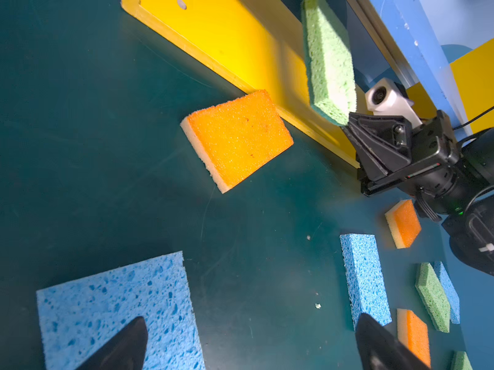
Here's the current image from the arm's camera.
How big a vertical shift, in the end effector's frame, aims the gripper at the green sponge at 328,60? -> 11.0 cm up
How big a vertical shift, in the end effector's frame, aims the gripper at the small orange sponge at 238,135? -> 5.1 cm up
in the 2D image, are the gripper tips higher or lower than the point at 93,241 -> lower
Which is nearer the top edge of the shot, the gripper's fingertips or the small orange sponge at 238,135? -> the small orange sponge at 238,135
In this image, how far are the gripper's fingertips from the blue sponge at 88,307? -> 9.1 cm
